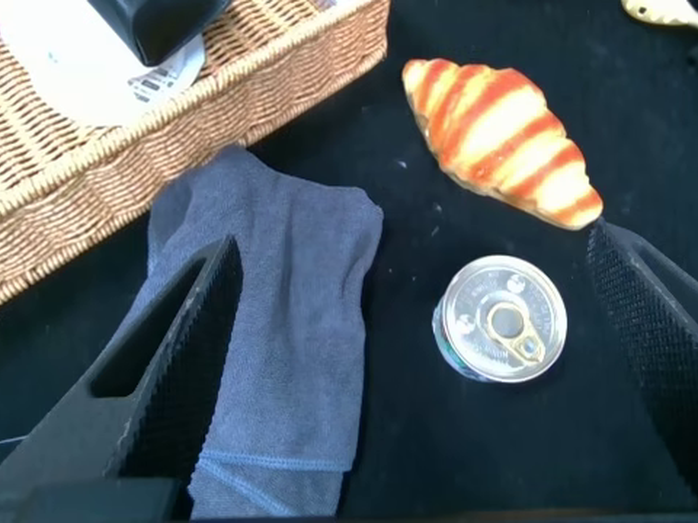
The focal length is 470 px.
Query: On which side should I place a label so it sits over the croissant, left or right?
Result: right
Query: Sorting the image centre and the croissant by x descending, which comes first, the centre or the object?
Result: the object
